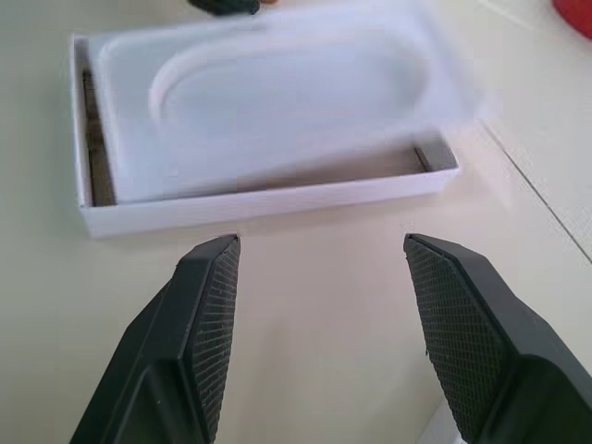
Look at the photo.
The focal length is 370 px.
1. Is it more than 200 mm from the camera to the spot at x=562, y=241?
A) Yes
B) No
A
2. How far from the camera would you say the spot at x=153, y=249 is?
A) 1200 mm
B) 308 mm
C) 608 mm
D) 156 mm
D
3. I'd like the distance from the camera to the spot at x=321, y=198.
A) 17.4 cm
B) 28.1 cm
A
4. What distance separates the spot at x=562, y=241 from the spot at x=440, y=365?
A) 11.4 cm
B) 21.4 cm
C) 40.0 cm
B
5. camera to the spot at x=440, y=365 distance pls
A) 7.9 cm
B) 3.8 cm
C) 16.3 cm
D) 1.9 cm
A
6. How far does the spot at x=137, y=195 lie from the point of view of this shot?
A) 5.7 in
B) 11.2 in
A
